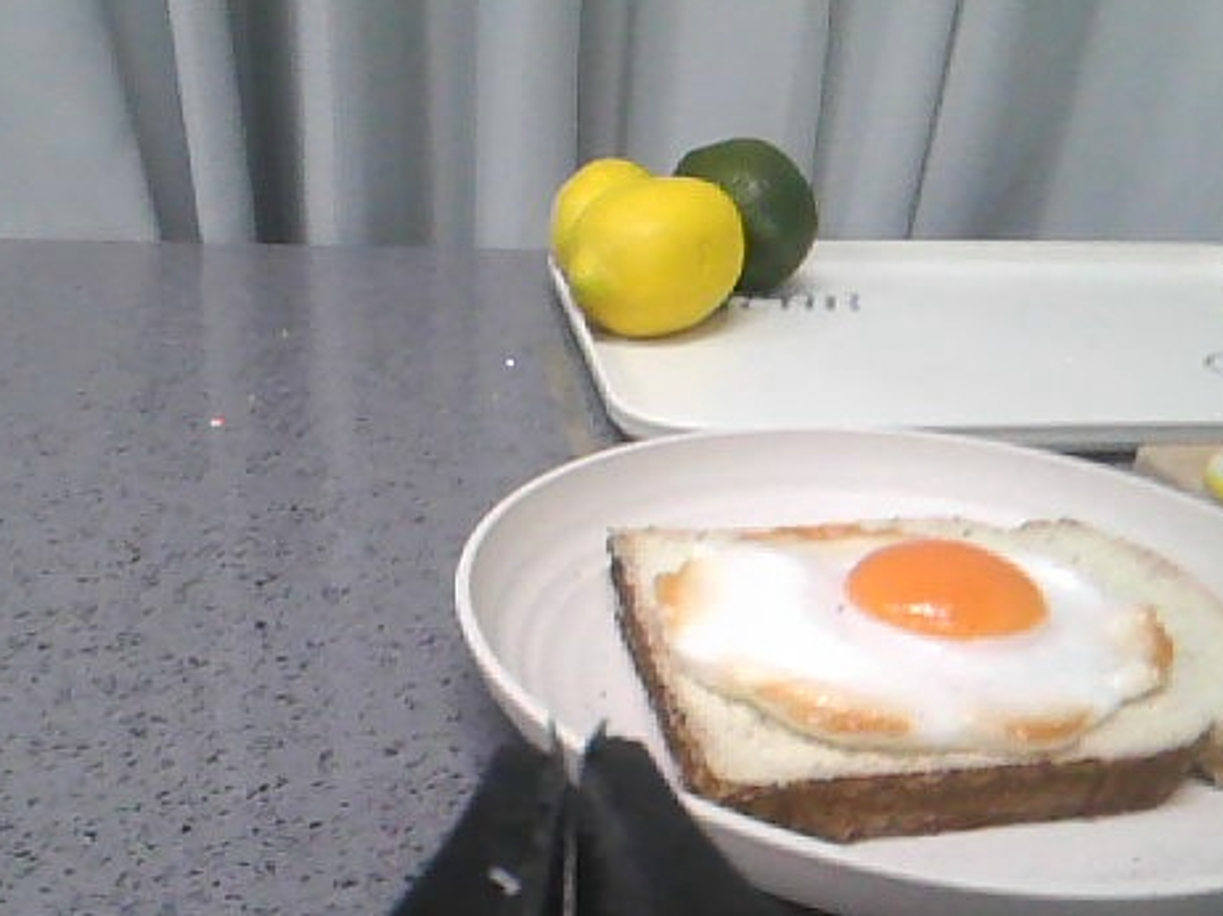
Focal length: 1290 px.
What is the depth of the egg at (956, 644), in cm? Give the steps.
Actual size ≈ 10.4 cm
Edge pixels: (666, 631), (1171, 655)
Apparent size = √((1171 - 666)² + (655 - 631)²) = 506 px
Distance from the camera = focal length × actual size / apparent size = 1290 × 10.4 / 506 = 26.5 cm
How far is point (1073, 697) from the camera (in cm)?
25.2
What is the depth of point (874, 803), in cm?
23.6
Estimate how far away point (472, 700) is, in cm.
28.6
